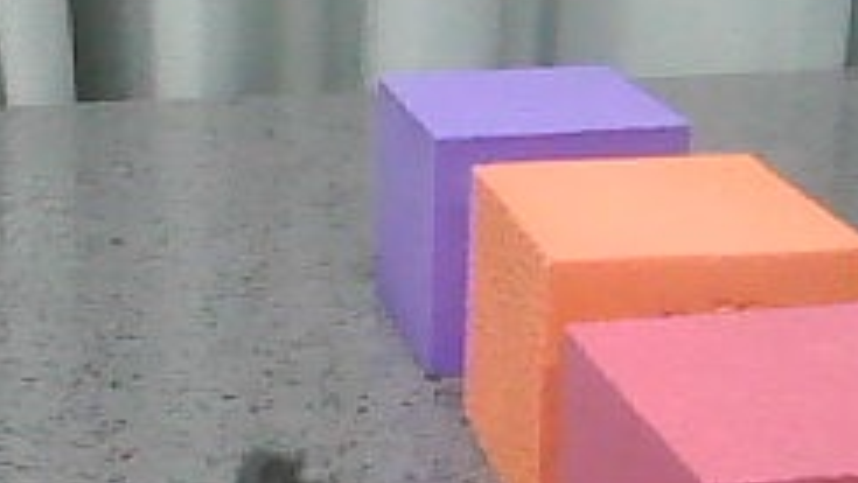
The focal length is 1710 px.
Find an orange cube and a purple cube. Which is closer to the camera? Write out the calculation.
Orange cube: pixel (586, 236), depth ≈ 32.2 cm
Purple cube: pixel (439, 120), depth ≈ 40.2 cm
Comparison: 32.2 < 40.2
Closer: orange cube
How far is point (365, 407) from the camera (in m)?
0.392
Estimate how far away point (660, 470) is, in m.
0.245
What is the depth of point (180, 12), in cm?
66.7
